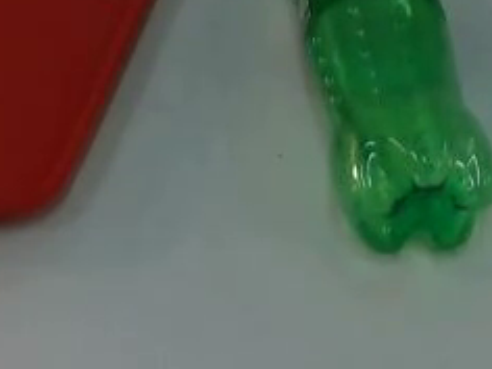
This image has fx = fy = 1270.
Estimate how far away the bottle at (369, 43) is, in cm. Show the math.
True span ≈ 5.6 cm
Endpoints: (312, 63), (444, 19)
Apparent span = √((444 - 312)² + (63 - 19)²) = 139 px
Depth = focal length · true span / apparent span = 1270 · 5.6 / 139 = 51.2 cm
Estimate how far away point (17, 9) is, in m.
0.590
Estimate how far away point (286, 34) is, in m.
0.579
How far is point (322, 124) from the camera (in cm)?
54.2
